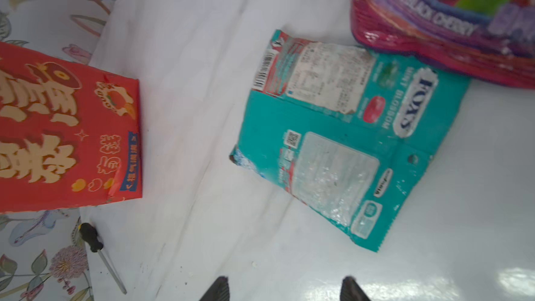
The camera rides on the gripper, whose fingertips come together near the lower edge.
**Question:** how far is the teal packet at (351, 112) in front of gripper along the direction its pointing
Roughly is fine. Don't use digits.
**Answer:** Eighty-seven millimetres

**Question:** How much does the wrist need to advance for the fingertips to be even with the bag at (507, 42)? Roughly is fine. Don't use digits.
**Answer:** Fifty-eight millimetres

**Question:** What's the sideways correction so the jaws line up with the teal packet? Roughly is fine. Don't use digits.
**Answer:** Right: fifty-two millimetres

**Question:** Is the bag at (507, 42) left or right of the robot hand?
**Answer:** Right

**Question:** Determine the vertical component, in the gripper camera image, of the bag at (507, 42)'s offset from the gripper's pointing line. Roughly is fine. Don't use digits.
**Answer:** Up: ninety-six millimetres

